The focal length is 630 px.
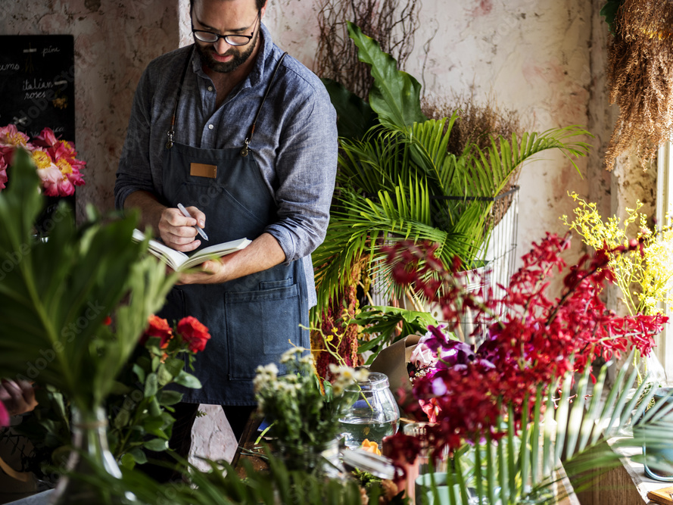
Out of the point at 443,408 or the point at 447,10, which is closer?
the point at 443,408

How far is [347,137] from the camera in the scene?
2.43m

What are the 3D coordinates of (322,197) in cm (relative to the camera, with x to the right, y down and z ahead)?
(-4, -15, 171)

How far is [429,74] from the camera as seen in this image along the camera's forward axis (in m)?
2.65

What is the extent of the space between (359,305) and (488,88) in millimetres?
1067

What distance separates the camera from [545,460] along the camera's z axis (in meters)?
0.76

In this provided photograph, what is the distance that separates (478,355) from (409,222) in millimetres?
1368

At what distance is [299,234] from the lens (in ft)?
5.44

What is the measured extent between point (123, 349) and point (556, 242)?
1.70 ft

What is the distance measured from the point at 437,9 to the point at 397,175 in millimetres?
826

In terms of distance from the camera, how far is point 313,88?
1.73 meters

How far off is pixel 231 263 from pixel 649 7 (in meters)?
1.24

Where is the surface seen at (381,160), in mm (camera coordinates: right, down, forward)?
(164, -332, 2261)

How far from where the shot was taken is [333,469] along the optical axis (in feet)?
2.51

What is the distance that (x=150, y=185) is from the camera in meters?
1.87

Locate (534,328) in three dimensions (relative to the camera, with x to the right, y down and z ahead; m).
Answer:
(0.24, 0.09, 0.76)

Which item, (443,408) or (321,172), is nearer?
(443,408)

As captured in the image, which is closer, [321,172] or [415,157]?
[321,172]

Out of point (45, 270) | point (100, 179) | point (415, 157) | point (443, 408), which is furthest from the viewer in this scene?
point (100, 179)

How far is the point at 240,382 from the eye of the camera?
1756mm

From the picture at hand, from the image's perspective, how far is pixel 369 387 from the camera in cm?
117

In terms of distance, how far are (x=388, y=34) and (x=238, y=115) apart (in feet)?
3.77

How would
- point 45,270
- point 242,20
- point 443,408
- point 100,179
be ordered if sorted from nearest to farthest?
point 45,270 → point 443,408 → point 242,20 → point 100,179
